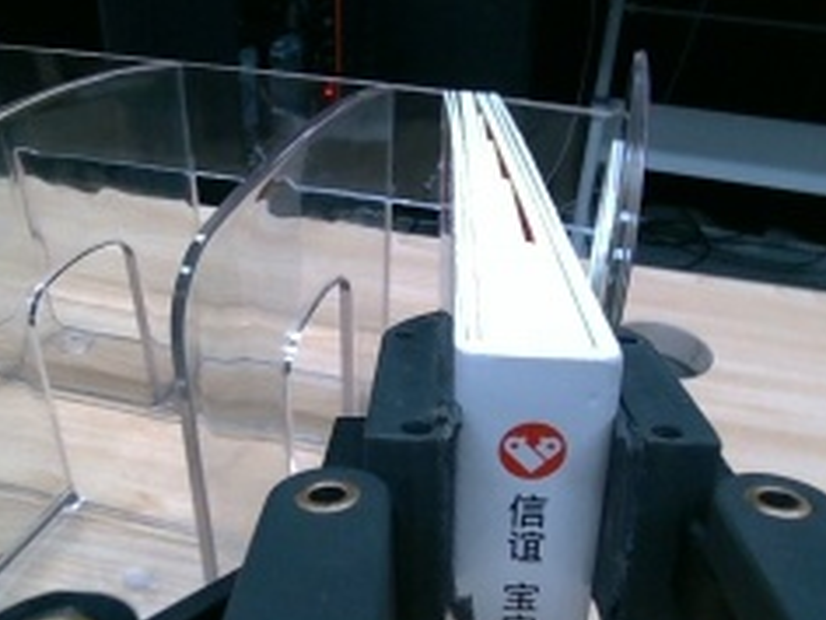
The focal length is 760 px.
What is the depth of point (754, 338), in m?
0.370
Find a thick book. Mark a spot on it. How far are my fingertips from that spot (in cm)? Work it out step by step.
Where the fingertips would meet: at (507, 401), depth ≈ 11.2 cm
Thick book: at (537, 362), depth ≈ 7.8 cm
Ahead = object depth − fingertip depth = 7.8 − 11.2 = -3.4 cm
Right of the fingertips ≈ 0.0 cm
Down from the fingertips ≈ -0.6 cm
Total distance = √(ahead² + right² + down²) = √((-3.4)² + 0.0² + (-0.6)²) = 3.5 cm
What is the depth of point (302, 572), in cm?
6.2
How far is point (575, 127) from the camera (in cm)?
23.7
